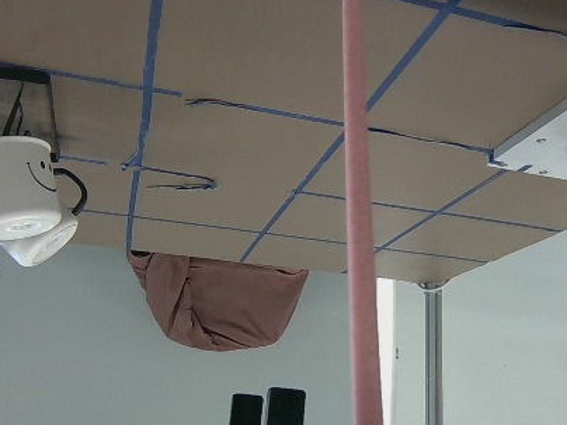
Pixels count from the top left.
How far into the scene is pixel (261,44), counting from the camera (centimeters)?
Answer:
62.7 centimeters, roughly.
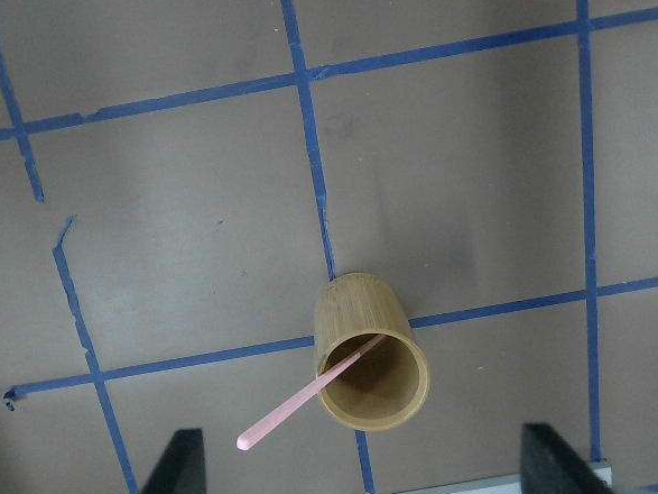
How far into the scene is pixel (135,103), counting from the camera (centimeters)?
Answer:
43.7 centimeters, roughly.
